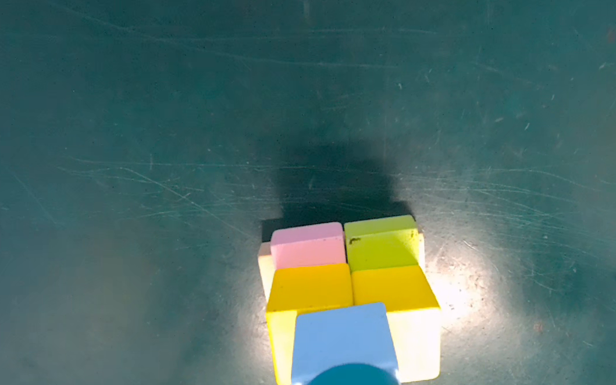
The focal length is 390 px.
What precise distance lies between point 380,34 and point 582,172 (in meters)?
0.114

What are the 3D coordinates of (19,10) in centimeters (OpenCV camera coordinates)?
(-10.5, -6.3, 16.5)

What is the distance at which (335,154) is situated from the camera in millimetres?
176

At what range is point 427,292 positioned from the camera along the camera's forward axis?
13.8 centimetres

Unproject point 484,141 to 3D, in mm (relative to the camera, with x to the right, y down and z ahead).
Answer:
(82, -21, 171)

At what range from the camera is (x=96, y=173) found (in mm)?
183

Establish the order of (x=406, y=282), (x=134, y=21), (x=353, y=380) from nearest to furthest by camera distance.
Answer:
1. (x=353, y=380)
2. (x=406, y=282)
3. (x=134, y=21)

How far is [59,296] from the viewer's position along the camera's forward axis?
0.201 metres

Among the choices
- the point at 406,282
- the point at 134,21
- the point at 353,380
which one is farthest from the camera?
the point at 134,21

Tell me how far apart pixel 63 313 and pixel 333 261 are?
0.139 m

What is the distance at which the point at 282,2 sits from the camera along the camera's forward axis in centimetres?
15.9

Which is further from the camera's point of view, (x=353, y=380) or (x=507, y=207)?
(x=507, y=207)

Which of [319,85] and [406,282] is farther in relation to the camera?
[319,85]

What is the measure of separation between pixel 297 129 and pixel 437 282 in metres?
0.101

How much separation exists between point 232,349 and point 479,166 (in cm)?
15.1

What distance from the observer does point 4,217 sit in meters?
0.190

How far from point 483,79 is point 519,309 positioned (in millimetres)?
116

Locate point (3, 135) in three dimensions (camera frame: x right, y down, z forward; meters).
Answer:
(-0.123, -0.021, 0.179)

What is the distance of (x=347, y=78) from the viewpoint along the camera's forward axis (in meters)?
0.166

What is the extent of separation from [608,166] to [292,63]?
15.5 cm

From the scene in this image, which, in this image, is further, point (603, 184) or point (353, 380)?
point (603, 184)

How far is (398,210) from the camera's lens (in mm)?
183

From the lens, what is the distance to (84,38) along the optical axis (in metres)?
0.167
